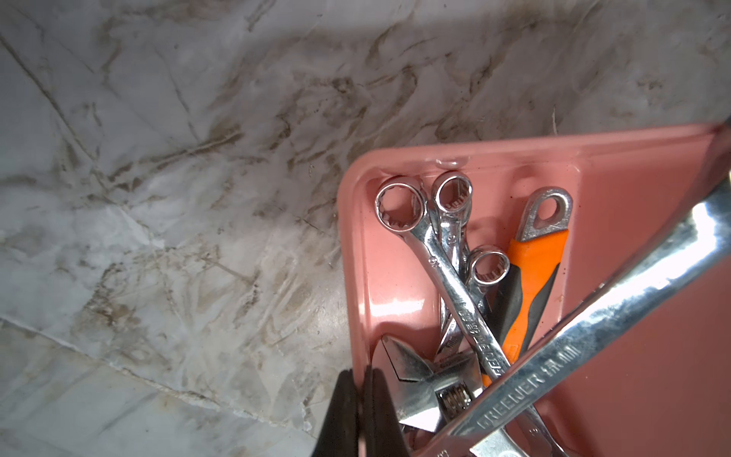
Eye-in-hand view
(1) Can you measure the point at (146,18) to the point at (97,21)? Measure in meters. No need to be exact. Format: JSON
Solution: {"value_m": 0.02}
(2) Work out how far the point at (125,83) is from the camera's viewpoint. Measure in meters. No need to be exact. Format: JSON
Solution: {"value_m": 0.13}
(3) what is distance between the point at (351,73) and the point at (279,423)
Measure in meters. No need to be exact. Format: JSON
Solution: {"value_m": 0.22}
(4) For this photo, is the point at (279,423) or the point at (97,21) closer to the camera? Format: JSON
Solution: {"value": "point at (97,21)"}
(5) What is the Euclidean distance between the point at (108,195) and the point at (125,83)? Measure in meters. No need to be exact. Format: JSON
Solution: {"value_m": 0.06}
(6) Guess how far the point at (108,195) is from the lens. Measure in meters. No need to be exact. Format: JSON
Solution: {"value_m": 0.14}
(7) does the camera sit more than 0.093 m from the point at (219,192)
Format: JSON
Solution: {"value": true}
